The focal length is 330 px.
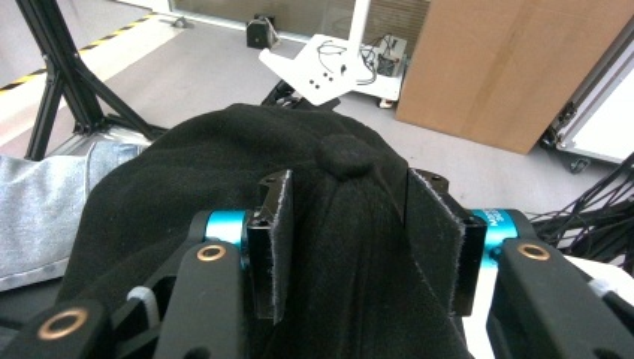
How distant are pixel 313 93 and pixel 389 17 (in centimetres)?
219.0

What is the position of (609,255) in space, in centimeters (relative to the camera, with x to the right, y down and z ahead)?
(97.3, 25.3, 107.4)

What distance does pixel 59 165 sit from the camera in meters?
0.333

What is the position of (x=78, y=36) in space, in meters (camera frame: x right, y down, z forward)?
(-1.606, -0.960, 2.172)

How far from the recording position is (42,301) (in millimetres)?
319

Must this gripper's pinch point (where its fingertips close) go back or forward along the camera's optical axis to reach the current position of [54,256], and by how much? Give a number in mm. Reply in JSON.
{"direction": "forward", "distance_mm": 202}

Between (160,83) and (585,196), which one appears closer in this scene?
(585,196)

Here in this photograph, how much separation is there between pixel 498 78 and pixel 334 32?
1300mm

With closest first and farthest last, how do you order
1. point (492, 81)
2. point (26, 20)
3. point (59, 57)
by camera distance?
point (26, 20)
point (59, 57)
point (492, 81)

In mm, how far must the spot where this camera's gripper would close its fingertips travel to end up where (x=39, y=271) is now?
354

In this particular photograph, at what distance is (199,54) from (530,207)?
2134 millimetres

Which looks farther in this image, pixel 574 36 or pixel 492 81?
pixel 492 81

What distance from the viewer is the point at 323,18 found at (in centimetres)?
238.4

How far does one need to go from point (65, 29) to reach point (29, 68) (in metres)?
0.996

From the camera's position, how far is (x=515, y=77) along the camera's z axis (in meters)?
1.530

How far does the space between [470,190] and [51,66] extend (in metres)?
1.805

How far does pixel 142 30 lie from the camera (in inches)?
92.46

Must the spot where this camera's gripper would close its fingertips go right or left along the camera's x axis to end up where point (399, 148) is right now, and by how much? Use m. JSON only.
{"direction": "right", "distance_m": 0.422}

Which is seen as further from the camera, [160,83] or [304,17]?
[304,17]

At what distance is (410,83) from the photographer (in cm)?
172.3

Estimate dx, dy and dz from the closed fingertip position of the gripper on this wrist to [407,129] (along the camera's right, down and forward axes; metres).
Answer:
(0.498, -0.284, 1.707)

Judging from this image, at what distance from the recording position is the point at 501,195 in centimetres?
152.2

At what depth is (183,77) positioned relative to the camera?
76.71 inches

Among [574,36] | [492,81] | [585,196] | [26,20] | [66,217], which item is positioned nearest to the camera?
[66,217]

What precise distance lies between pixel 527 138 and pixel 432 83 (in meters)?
0.581

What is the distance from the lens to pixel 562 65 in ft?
4.721

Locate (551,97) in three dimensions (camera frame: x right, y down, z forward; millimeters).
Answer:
(1119, -387, 1541)
